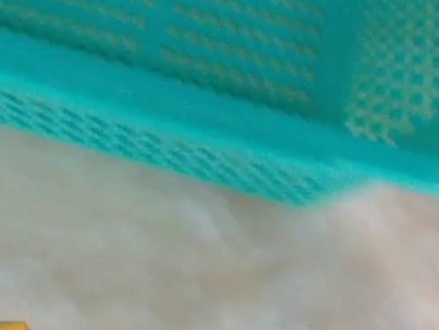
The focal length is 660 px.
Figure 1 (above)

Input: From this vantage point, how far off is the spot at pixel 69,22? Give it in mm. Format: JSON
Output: {"value_mm": 318}
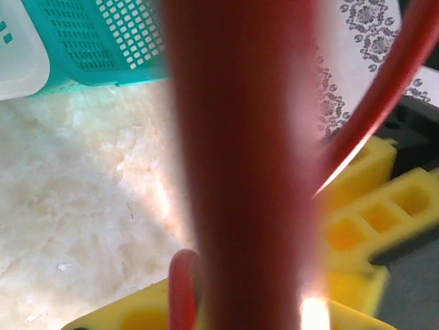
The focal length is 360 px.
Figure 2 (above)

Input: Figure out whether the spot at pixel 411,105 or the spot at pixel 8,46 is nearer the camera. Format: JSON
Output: {"value": "spot at pixel 411,105"}
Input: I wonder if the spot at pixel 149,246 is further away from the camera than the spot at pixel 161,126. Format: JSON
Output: {"value": false}
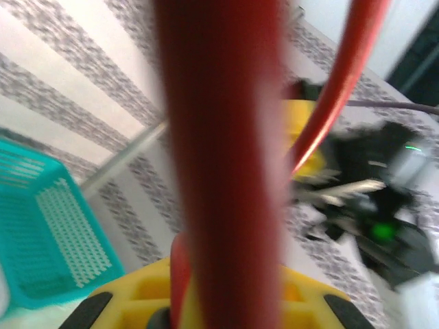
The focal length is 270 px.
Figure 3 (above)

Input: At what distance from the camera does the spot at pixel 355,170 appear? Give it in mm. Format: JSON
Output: {"value_mm": 213}
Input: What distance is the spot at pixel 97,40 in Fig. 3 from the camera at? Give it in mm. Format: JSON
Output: {"value_mm": 557}
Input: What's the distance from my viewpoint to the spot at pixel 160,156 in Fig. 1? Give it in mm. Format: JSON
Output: {"value_mm": 275}
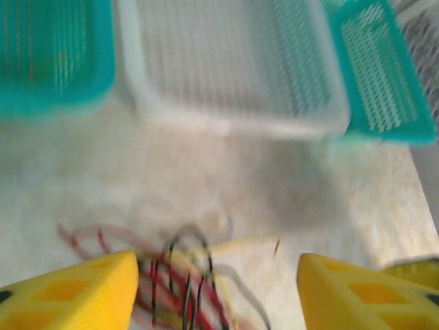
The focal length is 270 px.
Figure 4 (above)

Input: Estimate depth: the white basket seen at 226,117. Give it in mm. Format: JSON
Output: {"value_mm": 216}
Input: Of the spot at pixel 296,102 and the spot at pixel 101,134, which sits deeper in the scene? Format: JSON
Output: {"value": "spot at pixel 296,102"}
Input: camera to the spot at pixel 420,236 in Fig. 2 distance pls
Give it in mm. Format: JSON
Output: {"value_mm": 95}
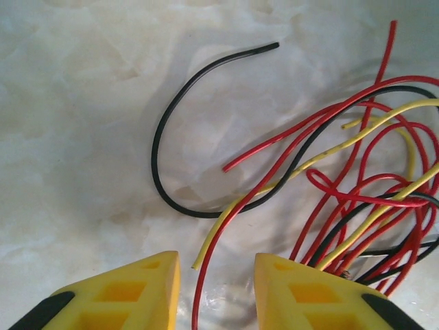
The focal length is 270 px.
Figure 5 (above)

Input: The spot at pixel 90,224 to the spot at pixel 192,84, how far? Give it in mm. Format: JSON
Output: {"value_mm": 92}
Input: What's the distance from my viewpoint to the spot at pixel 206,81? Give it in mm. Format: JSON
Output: {"value_mm": 150}
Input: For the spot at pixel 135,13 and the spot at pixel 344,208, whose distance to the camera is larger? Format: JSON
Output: {"value": "spot at pixel 344,208"}
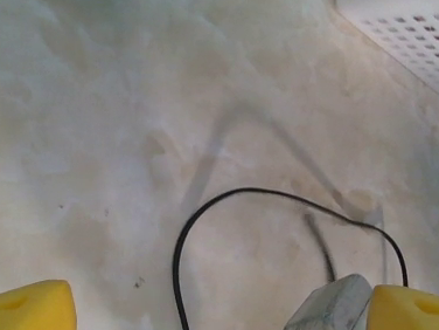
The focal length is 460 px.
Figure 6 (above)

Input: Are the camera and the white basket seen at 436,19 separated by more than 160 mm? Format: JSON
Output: {"value": true}
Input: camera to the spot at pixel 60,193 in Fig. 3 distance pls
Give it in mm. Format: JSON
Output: {"value_mm": 642}
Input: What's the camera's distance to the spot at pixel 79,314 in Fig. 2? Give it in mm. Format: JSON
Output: {"value_mm": 340}
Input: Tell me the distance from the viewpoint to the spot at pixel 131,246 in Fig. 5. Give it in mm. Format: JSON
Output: {"value_mm": 144}
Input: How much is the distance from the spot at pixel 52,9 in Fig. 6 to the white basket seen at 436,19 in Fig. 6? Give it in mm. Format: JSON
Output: {"value_mm": 195}
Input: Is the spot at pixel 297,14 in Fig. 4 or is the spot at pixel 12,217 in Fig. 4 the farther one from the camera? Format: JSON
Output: {"value": "spot at pixel 297,14 in Fig. 4"}
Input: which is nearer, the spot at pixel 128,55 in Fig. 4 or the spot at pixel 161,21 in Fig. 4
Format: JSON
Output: {"value": "spot at pixel 128,55 in Fig. 4"}
